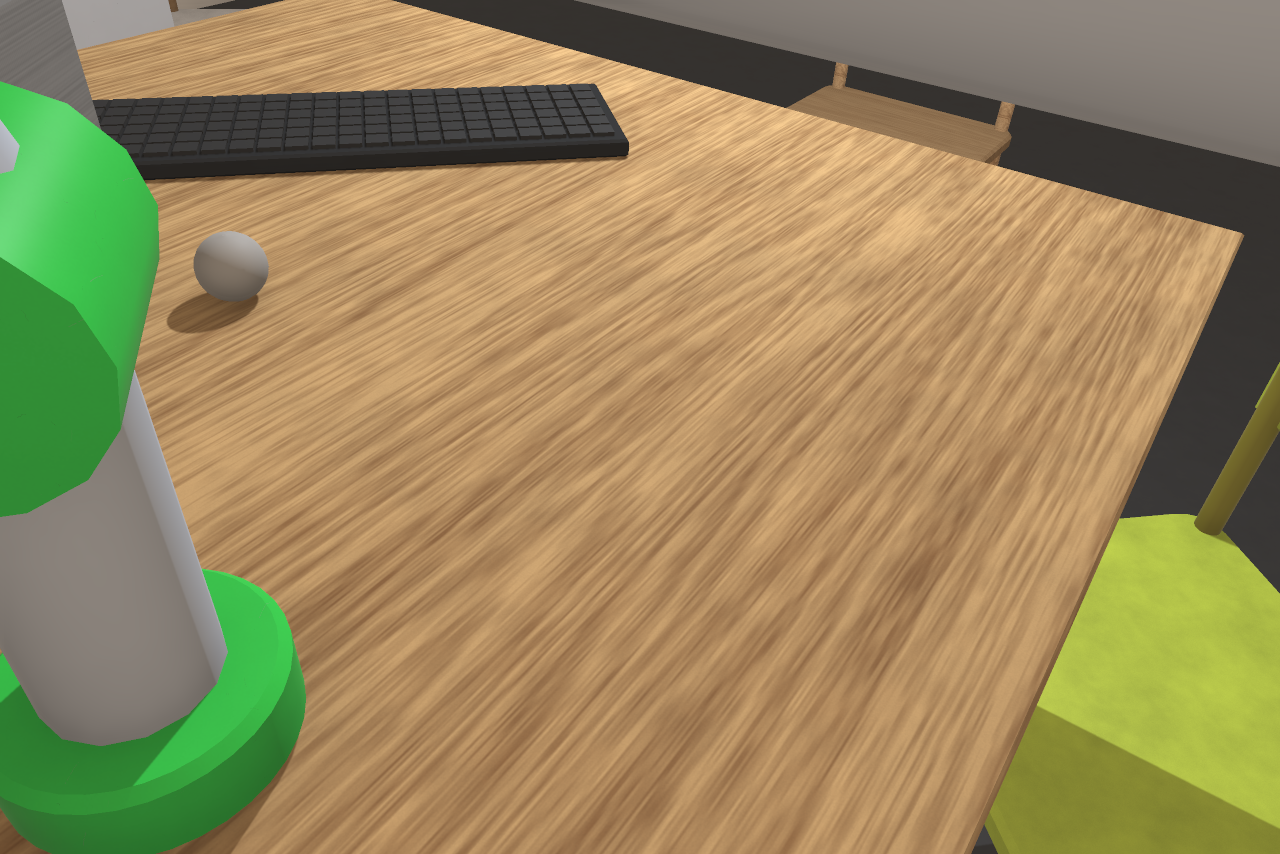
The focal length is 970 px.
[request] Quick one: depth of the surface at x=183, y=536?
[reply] 28.7 centimetres.
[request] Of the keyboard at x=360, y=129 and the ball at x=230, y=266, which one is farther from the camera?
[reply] The keyboard.
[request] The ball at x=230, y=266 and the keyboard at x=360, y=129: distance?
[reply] 23.7 centimetres.
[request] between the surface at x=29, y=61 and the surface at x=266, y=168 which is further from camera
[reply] The surface at x=266, y=168.
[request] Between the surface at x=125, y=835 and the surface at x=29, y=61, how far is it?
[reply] 35.8 centimetres.
